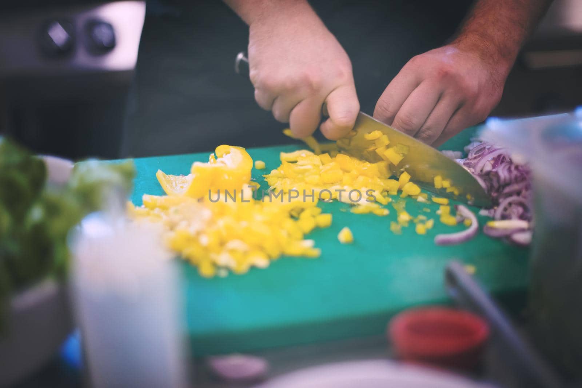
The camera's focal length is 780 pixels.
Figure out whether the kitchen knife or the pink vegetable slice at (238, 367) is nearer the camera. pink vegetable slice
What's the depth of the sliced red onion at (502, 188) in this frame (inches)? 30.9
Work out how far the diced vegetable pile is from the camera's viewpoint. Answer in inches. 29.7
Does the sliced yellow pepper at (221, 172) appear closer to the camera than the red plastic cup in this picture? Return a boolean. false
